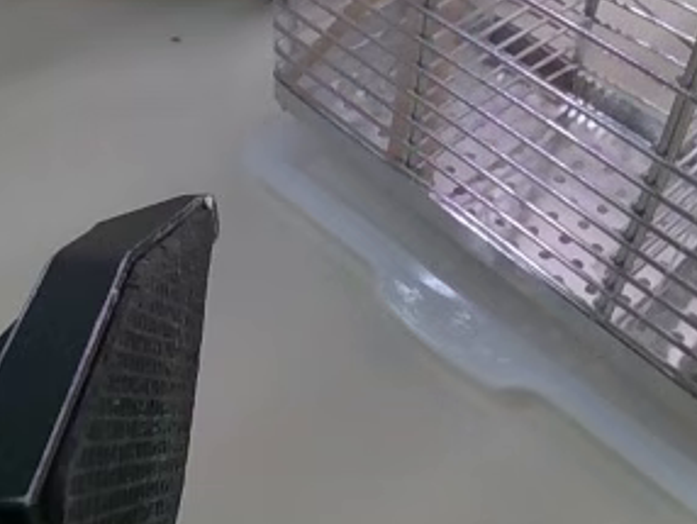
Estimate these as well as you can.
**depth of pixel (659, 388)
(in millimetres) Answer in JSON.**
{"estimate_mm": 264}

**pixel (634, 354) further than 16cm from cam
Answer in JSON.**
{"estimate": true}

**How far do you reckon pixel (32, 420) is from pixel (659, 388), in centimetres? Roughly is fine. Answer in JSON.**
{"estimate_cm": 23}

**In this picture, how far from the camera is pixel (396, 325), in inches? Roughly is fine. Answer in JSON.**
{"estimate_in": 11}

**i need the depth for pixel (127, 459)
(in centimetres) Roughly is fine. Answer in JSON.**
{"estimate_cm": 7}

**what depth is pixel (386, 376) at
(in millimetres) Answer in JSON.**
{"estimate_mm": 269}

